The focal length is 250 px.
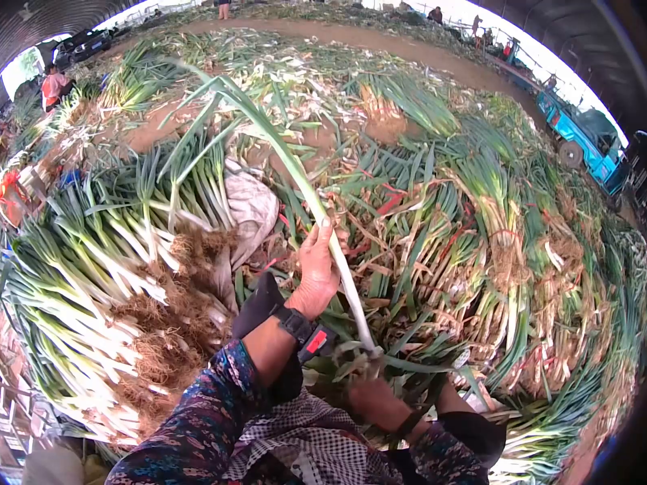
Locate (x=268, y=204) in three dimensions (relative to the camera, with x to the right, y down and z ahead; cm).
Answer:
(-22.9, -16.0, 102.0)

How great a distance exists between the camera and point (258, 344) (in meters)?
0.347

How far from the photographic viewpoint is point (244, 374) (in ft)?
1.028

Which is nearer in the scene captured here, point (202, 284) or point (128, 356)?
point (128, 356)

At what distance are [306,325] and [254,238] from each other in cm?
65.2

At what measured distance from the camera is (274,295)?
447mm

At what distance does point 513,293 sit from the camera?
74.4 centimetres

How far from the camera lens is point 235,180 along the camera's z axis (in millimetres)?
1106

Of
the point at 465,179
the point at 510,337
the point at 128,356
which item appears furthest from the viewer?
the point at 465,179

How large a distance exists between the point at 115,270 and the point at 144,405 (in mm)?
397

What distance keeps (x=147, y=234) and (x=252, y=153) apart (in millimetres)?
752

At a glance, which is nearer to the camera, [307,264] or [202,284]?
[307,264]

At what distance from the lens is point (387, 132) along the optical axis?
1.403 metres

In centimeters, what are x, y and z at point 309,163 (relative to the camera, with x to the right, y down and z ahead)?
(-6.8, -41.5, 125.3)

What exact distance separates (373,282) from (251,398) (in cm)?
59.0

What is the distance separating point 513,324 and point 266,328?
3.044 ft

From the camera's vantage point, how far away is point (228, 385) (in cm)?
29.9

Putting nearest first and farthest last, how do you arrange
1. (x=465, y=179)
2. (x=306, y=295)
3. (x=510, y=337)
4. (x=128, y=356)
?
(x=306, y=295) → (x=128, y=356) → (x=510, y=337) → (x=465, y=179)

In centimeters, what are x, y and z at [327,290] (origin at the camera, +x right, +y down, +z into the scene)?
(0.7, 7.7, 39.5)

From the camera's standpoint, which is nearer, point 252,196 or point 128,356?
point 128,356

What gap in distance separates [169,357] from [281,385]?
0.395 meters

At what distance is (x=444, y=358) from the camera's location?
0.733 metres

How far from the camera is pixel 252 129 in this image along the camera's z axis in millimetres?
1319
